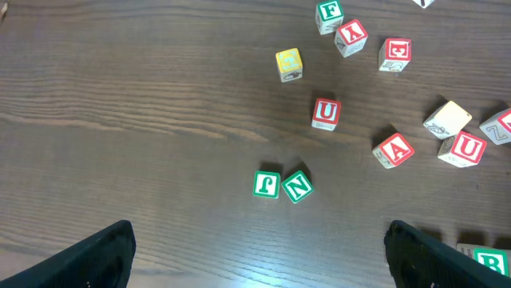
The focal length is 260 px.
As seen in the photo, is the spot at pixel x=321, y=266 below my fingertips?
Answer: yes
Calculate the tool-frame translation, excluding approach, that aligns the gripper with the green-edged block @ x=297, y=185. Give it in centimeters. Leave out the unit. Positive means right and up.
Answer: +4.8, -10.7
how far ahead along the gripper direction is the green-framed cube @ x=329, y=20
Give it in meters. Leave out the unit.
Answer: 0.316
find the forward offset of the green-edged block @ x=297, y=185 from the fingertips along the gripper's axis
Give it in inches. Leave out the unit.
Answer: 7.3
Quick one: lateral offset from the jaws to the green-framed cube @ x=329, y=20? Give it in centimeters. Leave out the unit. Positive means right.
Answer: +9.7
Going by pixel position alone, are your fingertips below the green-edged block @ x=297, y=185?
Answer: yes
